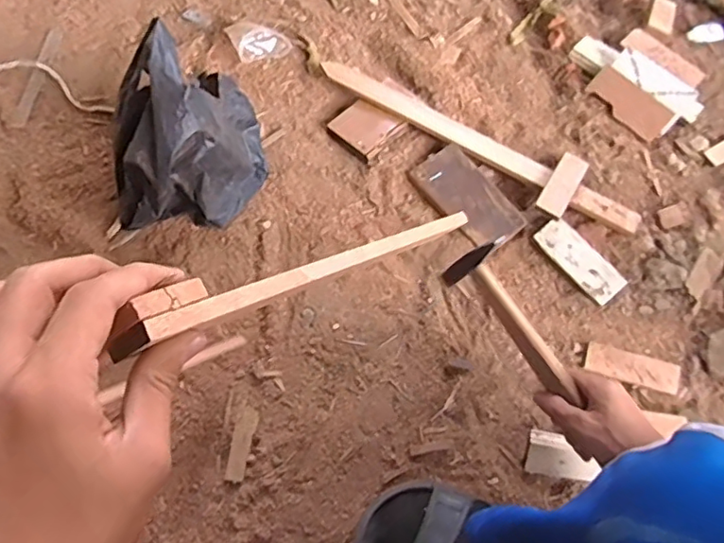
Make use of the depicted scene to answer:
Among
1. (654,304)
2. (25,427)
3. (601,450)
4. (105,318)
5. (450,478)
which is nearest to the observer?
(25,427)

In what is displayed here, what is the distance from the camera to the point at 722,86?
94.2cm

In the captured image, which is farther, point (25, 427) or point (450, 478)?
point (450, 478)

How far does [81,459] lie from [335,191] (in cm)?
62.3

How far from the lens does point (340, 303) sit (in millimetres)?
735

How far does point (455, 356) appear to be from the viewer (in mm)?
722

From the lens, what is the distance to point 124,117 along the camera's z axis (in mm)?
682

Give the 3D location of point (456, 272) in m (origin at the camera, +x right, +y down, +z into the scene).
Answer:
(0.102, 0.002, 0.622)

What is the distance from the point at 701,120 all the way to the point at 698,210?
168 mm

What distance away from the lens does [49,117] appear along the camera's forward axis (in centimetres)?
83.0

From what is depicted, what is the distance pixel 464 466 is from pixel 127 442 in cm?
52.2

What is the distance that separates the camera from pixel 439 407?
693 millimetres

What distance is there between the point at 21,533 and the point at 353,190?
647mm

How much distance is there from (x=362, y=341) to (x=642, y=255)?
399 mm

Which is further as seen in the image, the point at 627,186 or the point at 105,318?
the point at 627,186

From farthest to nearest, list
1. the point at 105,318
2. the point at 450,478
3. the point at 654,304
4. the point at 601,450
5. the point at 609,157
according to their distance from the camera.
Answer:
1. the point at 609,157
2. the point at 654,304
3. the point at 450,478
4. the point at 601,450
5. the point at 105,318

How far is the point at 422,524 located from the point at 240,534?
20.0 cm

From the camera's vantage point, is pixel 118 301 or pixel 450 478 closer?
pixel 118 301

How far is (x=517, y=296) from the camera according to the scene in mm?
757

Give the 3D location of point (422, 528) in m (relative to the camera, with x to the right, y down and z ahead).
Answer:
(0.064, 0.269, 0.605)

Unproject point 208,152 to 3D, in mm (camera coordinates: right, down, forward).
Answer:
(-179, -138, 673)

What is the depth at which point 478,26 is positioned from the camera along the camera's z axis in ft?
3.128

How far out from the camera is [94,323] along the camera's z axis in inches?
8.43
